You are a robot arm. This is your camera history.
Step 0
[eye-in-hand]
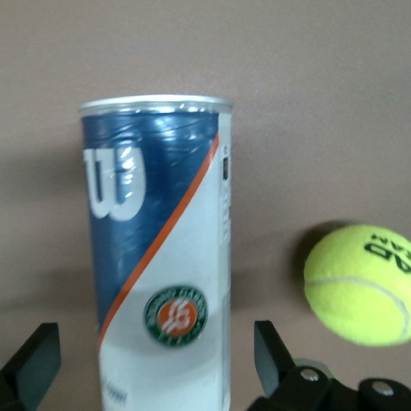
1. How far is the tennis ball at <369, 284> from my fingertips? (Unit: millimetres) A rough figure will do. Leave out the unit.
107
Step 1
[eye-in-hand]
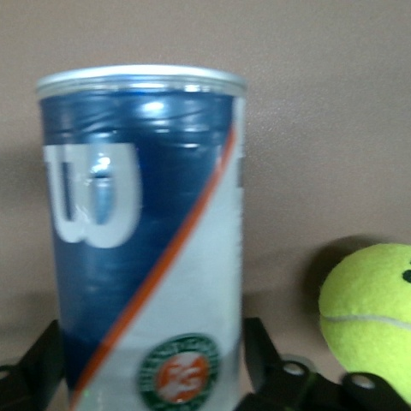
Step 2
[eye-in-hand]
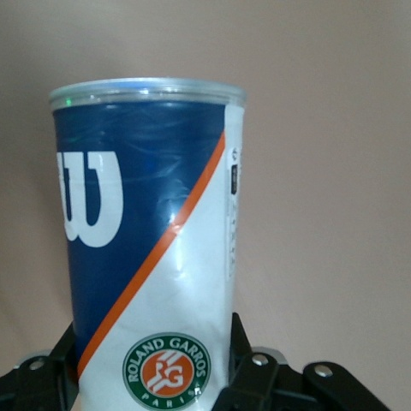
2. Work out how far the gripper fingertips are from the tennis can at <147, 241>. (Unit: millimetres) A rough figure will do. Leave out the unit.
79
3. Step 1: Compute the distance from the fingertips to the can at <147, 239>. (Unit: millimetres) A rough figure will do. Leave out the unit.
86
